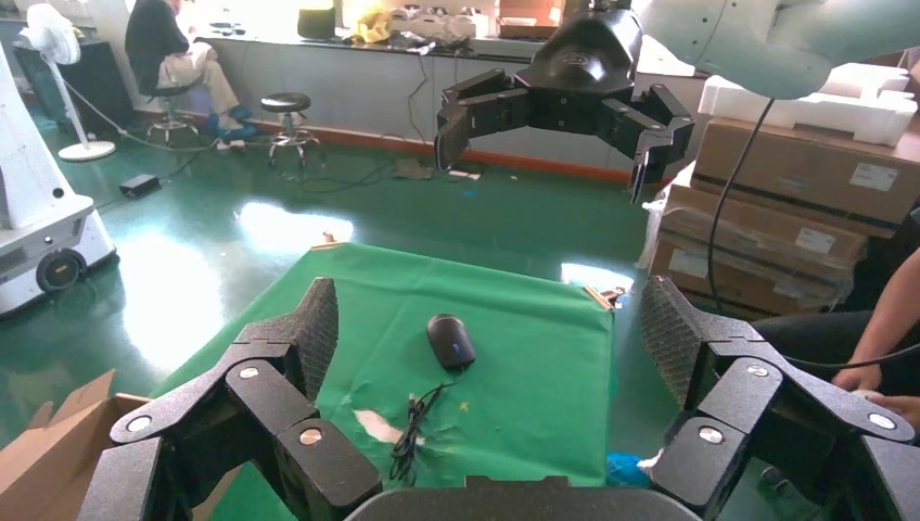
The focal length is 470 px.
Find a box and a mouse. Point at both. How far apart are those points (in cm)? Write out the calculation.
Box: at (841, 181), depth ≈ 129.3 cm
Mouse: at (448, 335), depth ≈ 70.9 cm
Gap across the image ≈ 112.3 cm
Depth gap = 129.3 − 70.9 = 58.4 cm
Total distance = √(gap across the image² + depth gap²) = √(112.3² + 58.4²) = 126.6 cm
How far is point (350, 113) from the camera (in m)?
2.928
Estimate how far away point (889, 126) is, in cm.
126.5
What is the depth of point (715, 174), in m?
1.476
